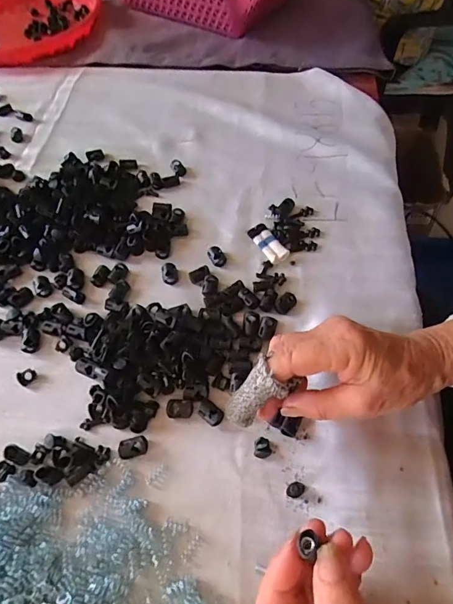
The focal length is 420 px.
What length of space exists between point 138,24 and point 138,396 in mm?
576

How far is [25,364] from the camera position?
1.204 feet

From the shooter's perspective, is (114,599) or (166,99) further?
(166,99)

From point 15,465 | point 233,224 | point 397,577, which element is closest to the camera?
point 397,577

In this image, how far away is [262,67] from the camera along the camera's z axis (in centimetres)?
54.4

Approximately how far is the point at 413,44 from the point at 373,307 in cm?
50.9

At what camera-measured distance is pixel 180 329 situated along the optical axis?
0.356 metres

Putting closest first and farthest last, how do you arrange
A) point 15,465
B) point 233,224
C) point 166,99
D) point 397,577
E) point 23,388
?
point 397,577 < point 15,465 < point 23,388 < point 233,224 < point 166,99

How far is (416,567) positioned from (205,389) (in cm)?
18.5

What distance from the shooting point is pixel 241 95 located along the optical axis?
0.528 metres

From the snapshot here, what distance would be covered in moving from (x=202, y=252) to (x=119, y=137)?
215mm

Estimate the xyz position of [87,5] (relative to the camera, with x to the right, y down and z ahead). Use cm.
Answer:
(-21.6, -46.6, 65.6)

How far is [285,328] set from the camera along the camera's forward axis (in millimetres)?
360

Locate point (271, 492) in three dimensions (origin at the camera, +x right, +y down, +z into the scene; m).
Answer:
(0.033, 0.133, 0.299)

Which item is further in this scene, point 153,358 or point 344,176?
point 344,176

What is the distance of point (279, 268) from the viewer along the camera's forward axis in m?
0.393

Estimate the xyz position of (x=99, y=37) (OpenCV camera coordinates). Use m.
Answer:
(-0.184, -0.388, 0.615)

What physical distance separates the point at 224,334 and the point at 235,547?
155 mm

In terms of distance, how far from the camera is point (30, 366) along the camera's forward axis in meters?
0.366

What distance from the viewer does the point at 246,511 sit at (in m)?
0.294

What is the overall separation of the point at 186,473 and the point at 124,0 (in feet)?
2.324

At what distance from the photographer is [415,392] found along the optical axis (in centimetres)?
26.0

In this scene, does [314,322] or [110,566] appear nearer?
[110,566]
